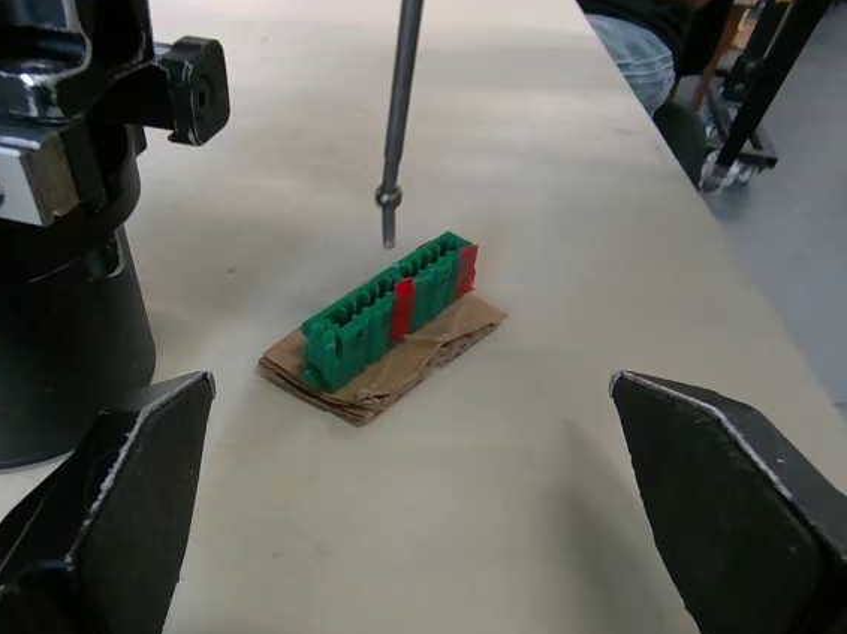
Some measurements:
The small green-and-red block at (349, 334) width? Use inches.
Approx. 0.5 inches

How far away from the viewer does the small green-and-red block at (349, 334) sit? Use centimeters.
Approx. 11.7 centimeters

